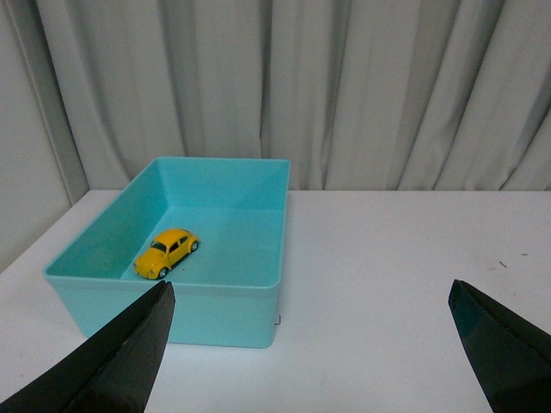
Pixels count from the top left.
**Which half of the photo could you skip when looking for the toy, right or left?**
Right

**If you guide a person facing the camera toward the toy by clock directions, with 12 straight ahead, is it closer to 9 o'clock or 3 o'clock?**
3 o'clock

